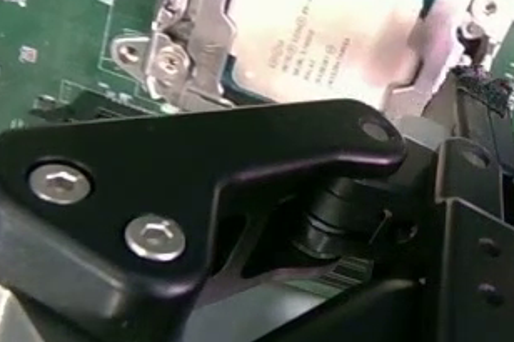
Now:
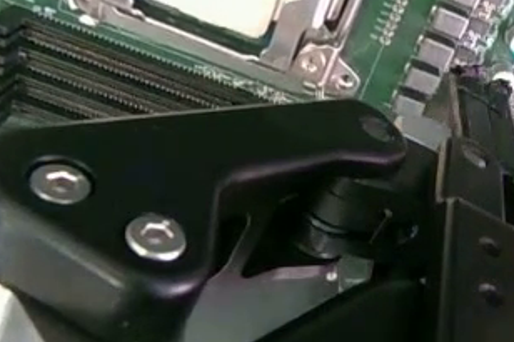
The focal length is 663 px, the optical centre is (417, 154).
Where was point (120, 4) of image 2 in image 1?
[208, 93]
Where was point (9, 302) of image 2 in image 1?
on the gripper
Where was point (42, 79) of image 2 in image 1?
hidden
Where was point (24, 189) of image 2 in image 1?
on the gripper
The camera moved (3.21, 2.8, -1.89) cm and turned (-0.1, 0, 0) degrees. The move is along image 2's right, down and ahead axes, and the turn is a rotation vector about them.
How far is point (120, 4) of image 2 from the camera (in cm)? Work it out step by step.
Match in image 1: (208, 93)
Lens distortion: small
With the camera's turn undone = (208, 93) rotated by (0.1, 0, 0) degrees = (208, 92)
Parallax in x = 208 − 120 = 88 px
Pixels from centre = 208 − 417 = -209 px
Depth = (focal length × move right − pixels from centre × move ahead) / parallax = (663 × 3.21 − (-209) × (-1.89)) / 88 = (2128.23 − 395.01) / 88 = 1733.22 / 88 = 19.7 cm
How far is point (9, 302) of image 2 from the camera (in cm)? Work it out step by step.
Match in image 1: it moves with the camera, so can't triangulate
Depth ≈ 7.1 cm
